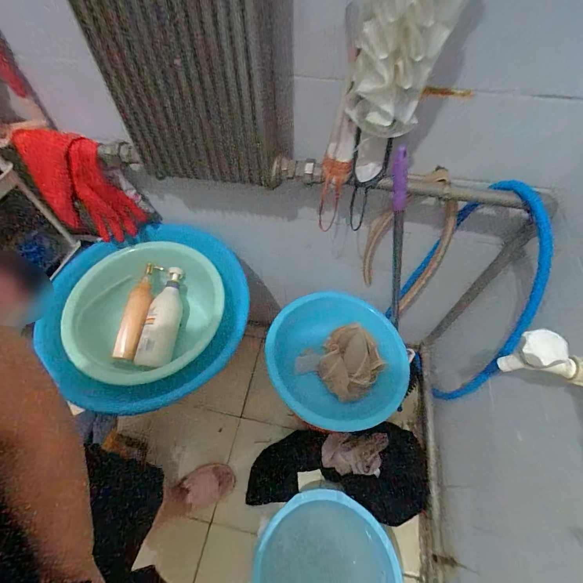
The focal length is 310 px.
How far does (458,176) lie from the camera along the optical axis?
0.590 m

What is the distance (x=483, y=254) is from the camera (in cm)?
70.0

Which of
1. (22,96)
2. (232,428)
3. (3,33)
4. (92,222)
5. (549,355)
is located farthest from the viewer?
(232,428)

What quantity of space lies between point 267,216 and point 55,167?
17.91 inches

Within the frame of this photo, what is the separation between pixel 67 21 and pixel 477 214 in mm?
725

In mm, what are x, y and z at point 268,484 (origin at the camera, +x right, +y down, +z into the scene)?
(-71, 585, 952)

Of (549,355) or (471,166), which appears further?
(471,166)

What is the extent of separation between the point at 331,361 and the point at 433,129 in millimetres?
547

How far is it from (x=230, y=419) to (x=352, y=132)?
950mm

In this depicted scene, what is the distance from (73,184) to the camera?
0.692 m

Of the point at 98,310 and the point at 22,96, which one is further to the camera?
the point at 98,310

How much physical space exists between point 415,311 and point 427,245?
26.6cm

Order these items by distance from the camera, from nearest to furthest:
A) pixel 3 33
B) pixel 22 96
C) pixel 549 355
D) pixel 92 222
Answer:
pixel 549 355
pixel 3 33
pixel 22 96
pixel 92 222

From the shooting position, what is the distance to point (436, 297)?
0.869 metres

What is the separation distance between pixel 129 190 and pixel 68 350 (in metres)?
0.384

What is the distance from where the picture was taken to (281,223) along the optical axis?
2.546 ft

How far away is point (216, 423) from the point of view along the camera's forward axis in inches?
41.72

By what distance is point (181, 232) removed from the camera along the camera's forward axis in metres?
0.832

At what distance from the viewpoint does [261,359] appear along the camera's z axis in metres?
1.135

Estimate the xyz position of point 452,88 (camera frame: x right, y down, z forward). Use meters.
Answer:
(0.239, -0.300, 0.466)

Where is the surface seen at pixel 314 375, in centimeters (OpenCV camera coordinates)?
(5.5, 20.6, 77.1)

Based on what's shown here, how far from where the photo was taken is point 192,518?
909 millimetres

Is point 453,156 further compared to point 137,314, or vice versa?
point 137,314
